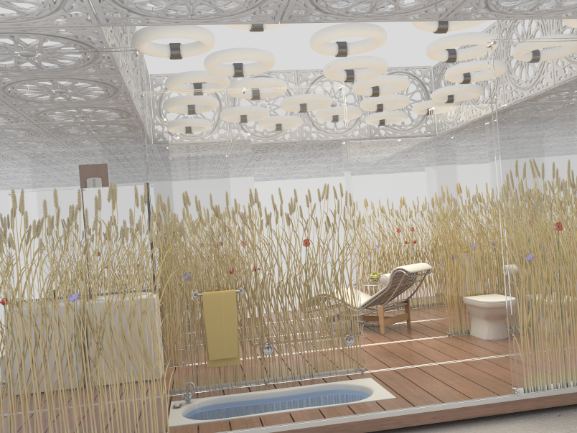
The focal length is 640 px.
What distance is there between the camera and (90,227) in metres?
4.17

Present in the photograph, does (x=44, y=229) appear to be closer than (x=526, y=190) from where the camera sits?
Yes

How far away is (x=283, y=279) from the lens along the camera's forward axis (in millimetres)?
5597

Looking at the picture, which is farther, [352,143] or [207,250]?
[352,143]

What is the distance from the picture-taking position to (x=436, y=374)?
5.41m

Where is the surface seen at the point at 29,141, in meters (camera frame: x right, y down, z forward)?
(-1.65, -0.48, 4.13)

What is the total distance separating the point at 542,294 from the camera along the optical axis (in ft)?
15.2

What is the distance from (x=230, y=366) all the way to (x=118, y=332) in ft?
5.12

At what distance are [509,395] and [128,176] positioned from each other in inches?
124

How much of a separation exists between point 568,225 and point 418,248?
199 inches

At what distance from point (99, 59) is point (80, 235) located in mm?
1156

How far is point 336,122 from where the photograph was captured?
572 centimetres

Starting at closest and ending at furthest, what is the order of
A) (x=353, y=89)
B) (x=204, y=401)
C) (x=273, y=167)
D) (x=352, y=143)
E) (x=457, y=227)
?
(x=204, y=401), (x=273, y=167), (x=457, y=227), (x=353, y=89), (x=352, y=143)

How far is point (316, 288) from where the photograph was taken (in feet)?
18.5

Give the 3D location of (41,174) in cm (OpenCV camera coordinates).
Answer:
(-158, -27, 414)

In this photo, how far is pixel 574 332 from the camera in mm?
4645

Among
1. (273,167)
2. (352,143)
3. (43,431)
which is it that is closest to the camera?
(43,431)

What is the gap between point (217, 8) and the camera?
4.15m

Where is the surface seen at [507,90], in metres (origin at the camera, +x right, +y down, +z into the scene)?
(1.60, -0.92, 4.63)

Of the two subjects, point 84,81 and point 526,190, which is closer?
point 84,81

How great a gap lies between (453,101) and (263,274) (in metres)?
4.88

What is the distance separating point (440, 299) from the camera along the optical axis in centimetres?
972

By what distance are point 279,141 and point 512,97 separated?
6.57 ft
